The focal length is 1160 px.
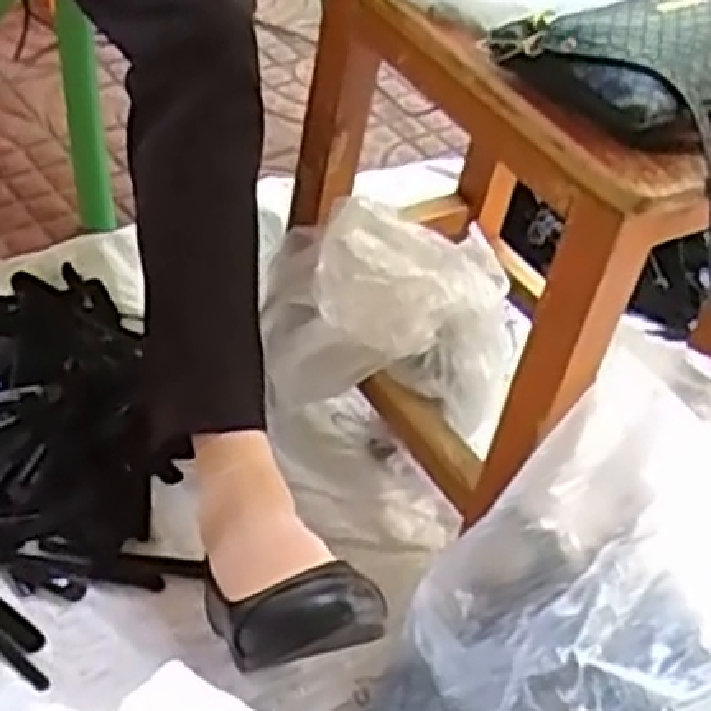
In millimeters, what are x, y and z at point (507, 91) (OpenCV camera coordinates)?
(89, -155, 683)

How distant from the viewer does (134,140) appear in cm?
82.9

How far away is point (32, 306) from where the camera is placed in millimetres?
978

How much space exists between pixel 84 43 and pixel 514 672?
0.667 metres

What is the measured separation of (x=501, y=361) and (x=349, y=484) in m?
0.168

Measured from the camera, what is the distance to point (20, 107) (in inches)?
48.01

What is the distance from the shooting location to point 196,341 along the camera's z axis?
93.4 cm

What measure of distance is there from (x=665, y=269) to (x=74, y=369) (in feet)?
1.861

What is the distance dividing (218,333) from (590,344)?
33.9 centimetres

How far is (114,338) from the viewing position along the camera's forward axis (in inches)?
38.89

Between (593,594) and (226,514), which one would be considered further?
(226,514)

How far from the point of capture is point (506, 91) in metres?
0.683

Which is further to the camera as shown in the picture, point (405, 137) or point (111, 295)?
point (405, 137)

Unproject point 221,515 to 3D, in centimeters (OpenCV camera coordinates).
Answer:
(-9.0, 10.8, 78.1)

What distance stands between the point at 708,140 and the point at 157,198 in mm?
414

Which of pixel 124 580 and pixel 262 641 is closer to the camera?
pixel 262 641

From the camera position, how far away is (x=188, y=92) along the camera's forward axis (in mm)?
817

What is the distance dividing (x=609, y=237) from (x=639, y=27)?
119mm

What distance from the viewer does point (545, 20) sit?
65.5 cm

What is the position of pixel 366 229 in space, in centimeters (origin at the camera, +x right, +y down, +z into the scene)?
(0.8, -9.3, 85.4)

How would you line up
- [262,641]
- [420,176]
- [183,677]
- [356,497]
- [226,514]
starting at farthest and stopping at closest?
[420,176] → [356,497] → [226,514] → [262,641] → [183,677]

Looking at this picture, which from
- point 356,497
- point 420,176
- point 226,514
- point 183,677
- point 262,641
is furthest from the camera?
point 420,176

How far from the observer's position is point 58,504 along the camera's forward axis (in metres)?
0.858
